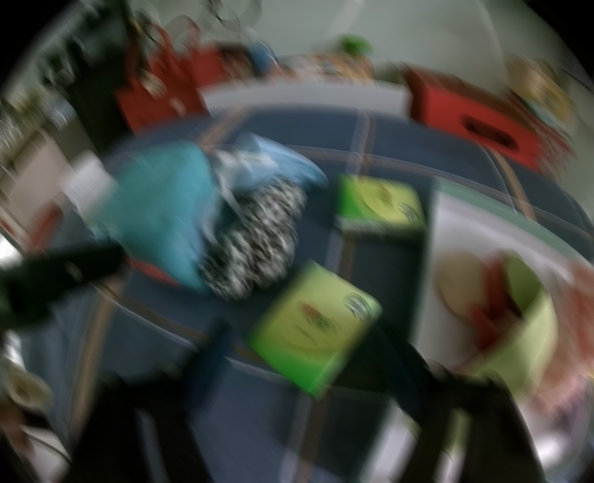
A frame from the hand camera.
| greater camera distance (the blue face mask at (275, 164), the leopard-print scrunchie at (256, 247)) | The blue face mask |
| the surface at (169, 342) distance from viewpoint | 14 cm |
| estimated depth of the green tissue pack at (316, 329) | 12 cm |
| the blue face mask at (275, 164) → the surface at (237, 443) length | 19 cm |
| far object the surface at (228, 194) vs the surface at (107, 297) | The surface at (107, 297) |
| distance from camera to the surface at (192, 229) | 12 cm |
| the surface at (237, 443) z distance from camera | 10 cm |
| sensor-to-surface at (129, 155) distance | 30 cm |
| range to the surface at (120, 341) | 14 cm |
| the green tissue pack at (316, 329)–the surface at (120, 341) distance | 17 cm |
